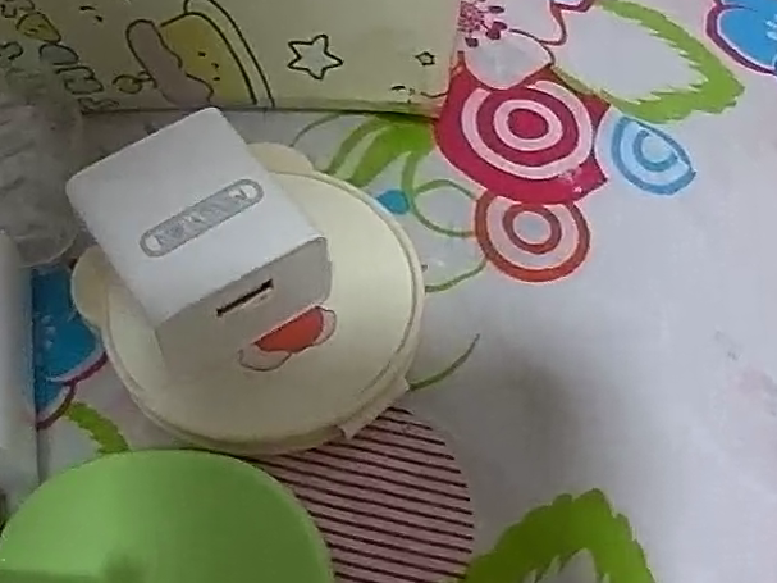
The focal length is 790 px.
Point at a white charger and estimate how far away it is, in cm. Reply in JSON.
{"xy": [211, 247], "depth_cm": 14.9}
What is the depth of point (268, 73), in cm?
19.2
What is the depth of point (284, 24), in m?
0.177
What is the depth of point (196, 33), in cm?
18.0
